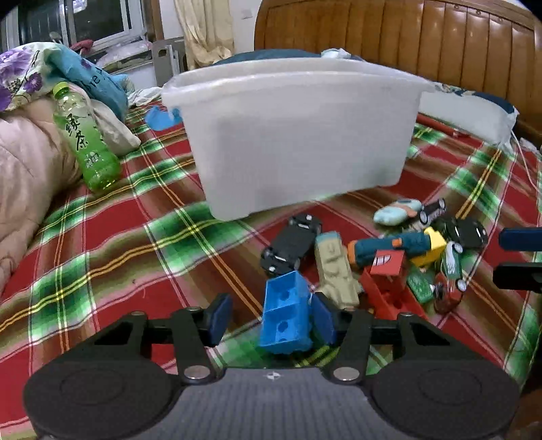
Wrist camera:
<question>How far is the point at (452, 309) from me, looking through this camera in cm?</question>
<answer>16.5 cm.</answer>
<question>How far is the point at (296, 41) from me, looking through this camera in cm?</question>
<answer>110.3 cm.</answer>
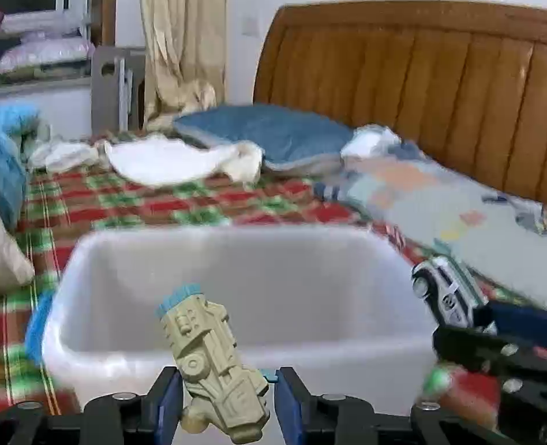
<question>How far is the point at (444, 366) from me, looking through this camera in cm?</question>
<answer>44.0 cm.</answer>
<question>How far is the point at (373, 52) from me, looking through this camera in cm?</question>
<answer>129.0 cm.</answer>
